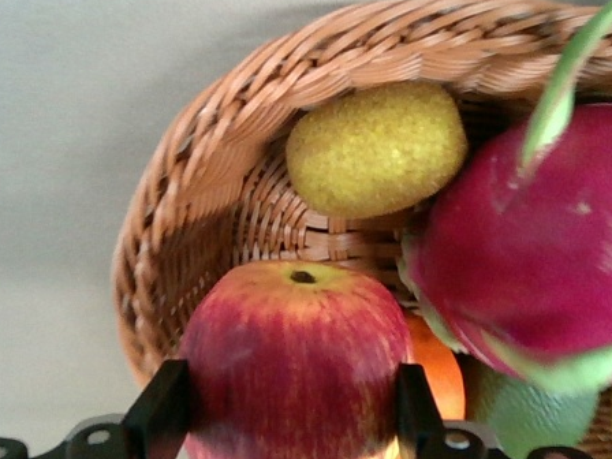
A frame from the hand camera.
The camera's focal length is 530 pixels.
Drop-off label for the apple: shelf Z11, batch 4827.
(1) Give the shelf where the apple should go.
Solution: Shelf Z11
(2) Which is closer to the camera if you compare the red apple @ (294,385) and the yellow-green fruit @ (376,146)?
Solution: red apple
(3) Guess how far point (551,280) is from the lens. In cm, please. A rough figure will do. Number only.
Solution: 16
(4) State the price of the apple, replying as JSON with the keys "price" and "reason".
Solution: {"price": null, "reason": "The photo can't show what the apple costs."}
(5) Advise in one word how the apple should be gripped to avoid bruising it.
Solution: Gently
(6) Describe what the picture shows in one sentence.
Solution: A black gripper is at a red and yellow apple in a woven basket that also holds a fuzzy yellow-brown fruit, a pink dragon fruit, an orange item and a bumpy green item, on a pale surface.
